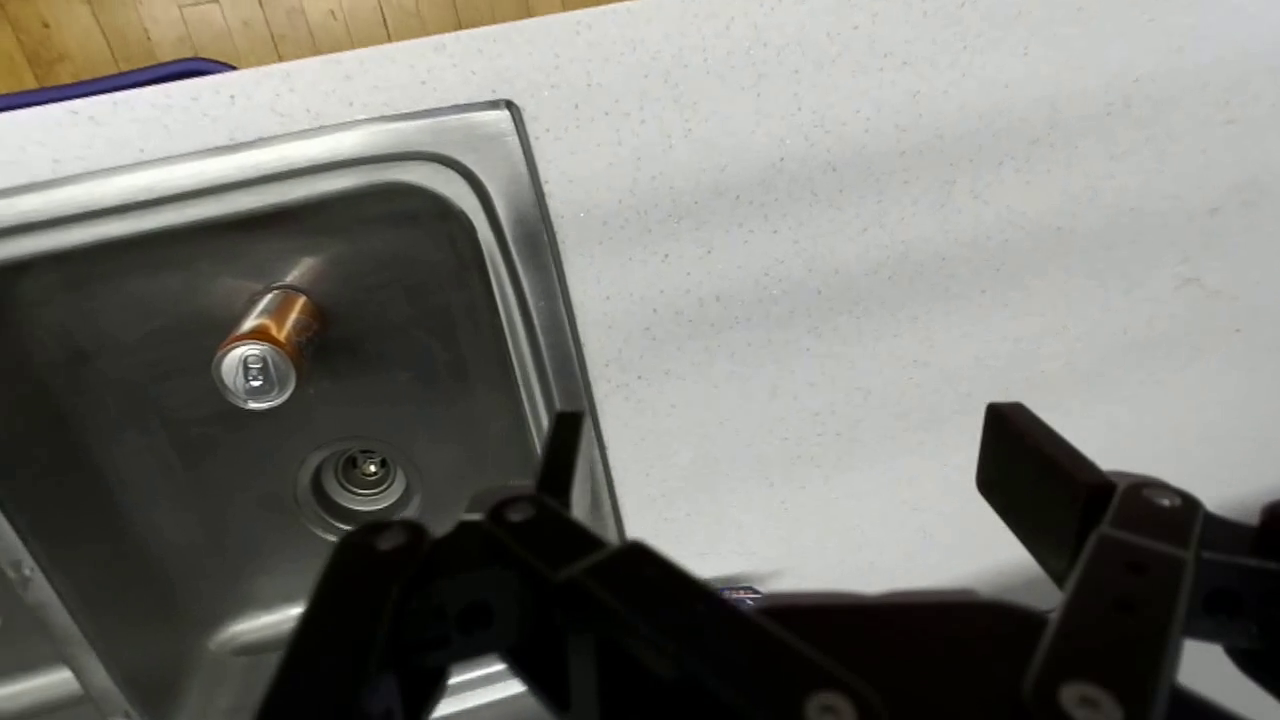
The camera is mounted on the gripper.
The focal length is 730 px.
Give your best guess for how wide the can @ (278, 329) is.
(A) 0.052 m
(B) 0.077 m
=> (A) 0.052 m
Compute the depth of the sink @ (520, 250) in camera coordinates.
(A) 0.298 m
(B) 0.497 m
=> (B) 0.497 m
